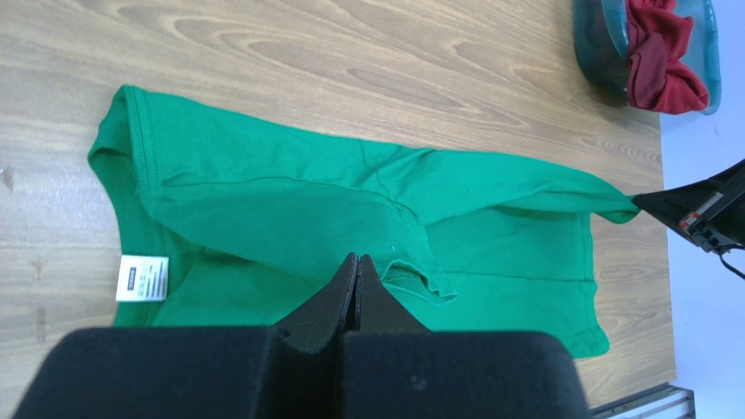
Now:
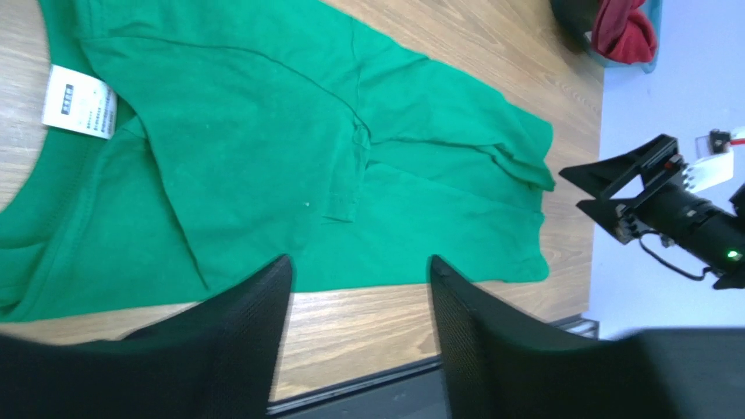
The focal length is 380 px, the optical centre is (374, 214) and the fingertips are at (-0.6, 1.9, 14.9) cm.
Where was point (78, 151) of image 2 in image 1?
[140, 313]
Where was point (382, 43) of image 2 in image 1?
[391, 151]
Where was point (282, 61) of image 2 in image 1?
[306, 178]
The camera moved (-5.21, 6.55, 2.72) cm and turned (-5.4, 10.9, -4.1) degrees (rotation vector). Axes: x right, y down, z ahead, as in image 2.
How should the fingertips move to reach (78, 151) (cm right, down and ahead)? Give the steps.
Match in image 1: (140, 313)
Lens distortion: small
Without the rotation = (140, 313) rotated by (5.4, -10.9, 4.1) degrees = (25, 266)
Parallax in y = 266 - 151 = 115 px
Pixels from centre = 266 - 214 = 52 px
Depth = (focal length · move down - pixels from centre · move ahead) / parallax = (380 · 6.55 - 52 · 2.72) / 115 = (2489 - 141.44) / 115 = 2347.56 / 115 = 20.4 cm
Right of the camera ≈ -16.1 cm
Down from the camera ≈ -3.4 cm
From the fingertips = (right, down, depth) - fingertips = (-16.1, -3.4, 20.4) - (-0.6, 1.9, 14.9) = (-15.5, -5.3, 5.5) cm
Between the fingers? no
